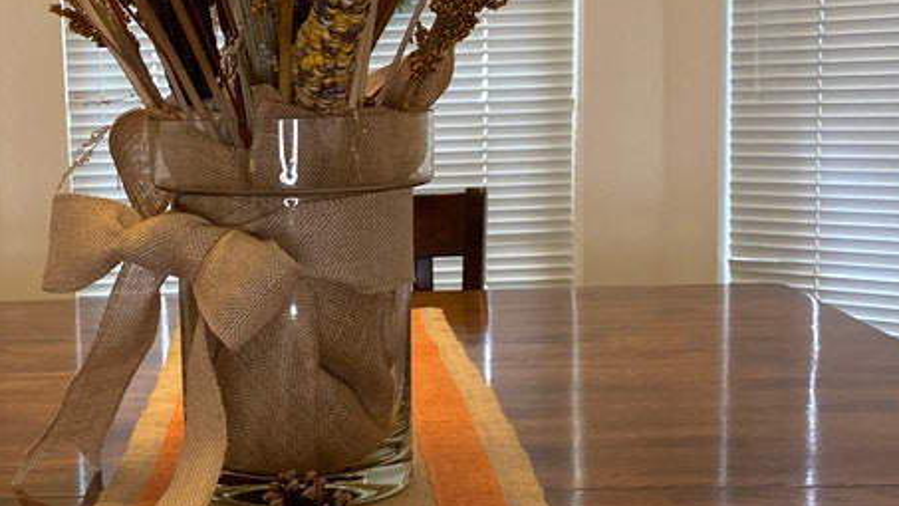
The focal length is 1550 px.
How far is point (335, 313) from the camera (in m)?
0.871
